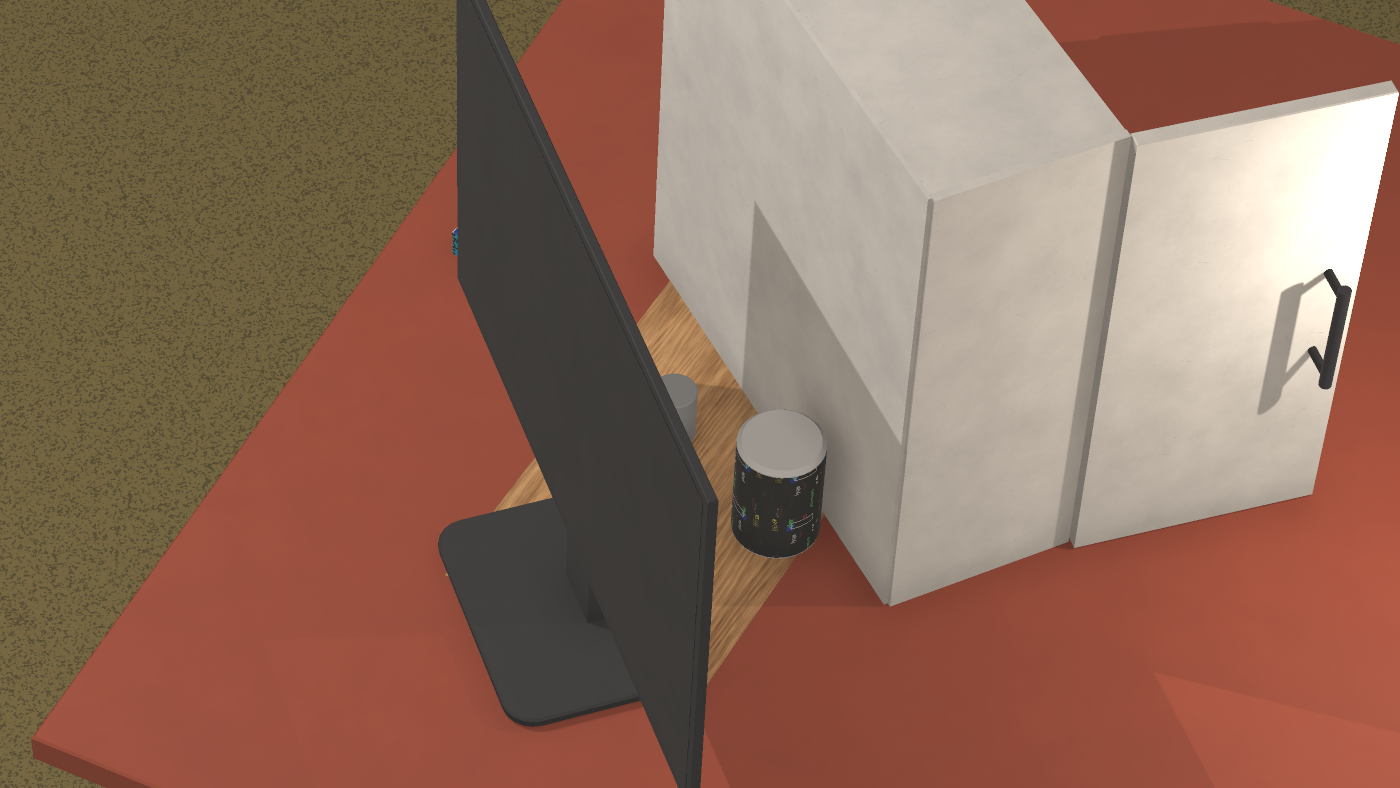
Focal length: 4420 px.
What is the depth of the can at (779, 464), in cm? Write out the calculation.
True size ≈ 12.5 cm
Endpoints: (774, 557), (783, 409)
Size in the image = sqrt((783 - 774)^2 + (557 - 409)^2) = 148 px
Depth = focal length * true size / size in the image = 4420 * 12.5 / 148 = 373.3 cm
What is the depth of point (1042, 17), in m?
4.10
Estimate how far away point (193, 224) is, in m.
5.02
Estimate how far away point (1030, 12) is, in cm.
340.7
